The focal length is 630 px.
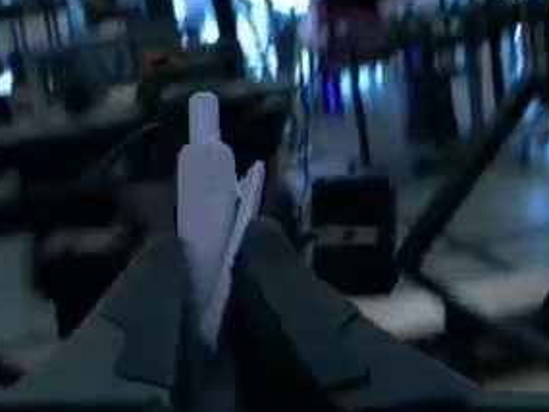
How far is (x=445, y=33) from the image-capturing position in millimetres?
4362

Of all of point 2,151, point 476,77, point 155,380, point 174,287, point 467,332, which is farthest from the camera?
point 476,77

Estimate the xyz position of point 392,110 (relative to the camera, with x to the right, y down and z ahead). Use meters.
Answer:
(0.771, -0.656, 4.461)

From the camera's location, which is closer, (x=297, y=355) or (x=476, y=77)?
(x=297, y=355)

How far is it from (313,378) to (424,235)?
524mm

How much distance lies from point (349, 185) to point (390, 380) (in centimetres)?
27.9

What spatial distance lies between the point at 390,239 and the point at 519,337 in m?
0.30

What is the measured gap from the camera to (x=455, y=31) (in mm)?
4354

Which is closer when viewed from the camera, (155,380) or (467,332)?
(155,380)

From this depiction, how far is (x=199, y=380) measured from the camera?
9.3 centimetres

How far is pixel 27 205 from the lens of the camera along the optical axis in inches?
33.42

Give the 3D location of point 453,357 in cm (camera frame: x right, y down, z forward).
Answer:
(15.6, 13.5, 62.1)

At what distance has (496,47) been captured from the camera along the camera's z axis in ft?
14.16

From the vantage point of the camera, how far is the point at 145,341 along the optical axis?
0.221 feet

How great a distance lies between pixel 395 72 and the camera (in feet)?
14.53

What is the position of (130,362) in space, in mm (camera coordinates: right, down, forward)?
(-15, 16, 62)

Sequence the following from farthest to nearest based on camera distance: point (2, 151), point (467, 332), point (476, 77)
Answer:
point (476, 77)
point (2, 151)
point (467, 332)

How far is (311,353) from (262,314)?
0.048 ft

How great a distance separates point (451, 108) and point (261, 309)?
14.880 feet

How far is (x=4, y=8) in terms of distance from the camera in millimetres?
3734

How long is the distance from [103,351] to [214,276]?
0.04 metres

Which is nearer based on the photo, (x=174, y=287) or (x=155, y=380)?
(x=155, y=380)

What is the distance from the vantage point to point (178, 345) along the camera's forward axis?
0.237 ft
